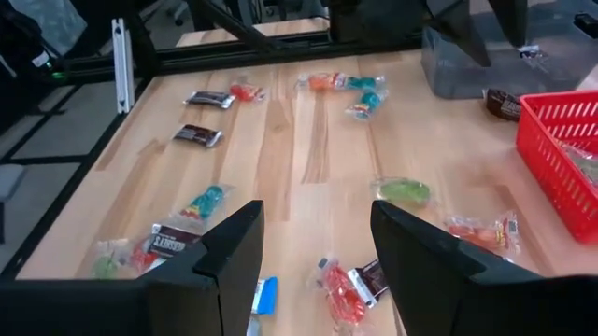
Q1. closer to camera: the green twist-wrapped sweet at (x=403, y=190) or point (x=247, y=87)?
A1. green twist-wrapped sweet at (x=403, y=190)

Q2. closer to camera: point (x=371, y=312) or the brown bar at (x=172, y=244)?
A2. point (x=371, y=312)

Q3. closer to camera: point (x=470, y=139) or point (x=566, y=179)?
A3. point (x=566, y=179)

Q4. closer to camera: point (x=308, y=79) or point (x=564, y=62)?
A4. point (x=564, y=62)

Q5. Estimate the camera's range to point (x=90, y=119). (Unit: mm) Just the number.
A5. 2139

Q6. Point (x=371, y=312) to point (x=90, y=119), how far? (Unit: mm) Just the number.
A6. 2485

